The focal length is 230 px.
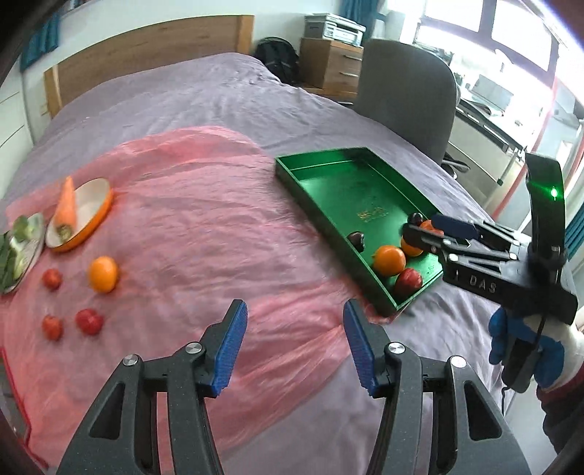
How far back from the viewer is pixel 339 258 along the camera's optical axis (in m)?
0.277

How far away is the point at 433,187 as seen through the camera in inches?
16.37

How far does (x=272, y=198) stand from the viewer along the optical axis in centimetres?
32.4

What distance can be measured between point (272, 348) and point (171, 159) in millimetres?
370

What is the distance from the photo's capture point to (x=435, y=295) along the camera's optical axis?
0.823 ft

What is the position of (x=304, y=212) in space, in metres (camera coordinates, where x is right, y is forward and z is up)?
(0.017, 0.320, 0.049)

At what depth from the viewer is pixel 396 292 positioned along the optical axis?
0.822ft

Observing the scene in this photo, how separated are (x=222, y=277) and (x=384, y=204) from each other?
11.38 inches

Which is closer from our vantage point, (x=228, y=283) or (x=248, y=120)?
(x=228, y=283)

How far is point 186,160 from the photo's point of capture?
361 mm

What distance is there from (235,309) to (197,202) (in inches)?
9.09

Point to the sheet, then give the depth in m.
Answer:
(190, 234), 0.256 m

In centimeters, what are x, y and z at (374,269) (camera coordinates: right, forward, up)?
(10.4, 27.1, -3.0)

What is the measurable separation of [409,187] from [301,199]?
21.9cm

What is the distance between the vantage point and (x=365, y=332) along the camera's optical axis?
0.088m

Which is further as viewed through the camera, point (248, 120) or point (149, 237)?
point (248, 120)

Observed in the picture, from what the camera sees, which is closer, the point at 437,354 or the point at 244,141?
the point at 437,354

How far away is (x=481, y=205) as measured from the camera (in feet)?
3.772
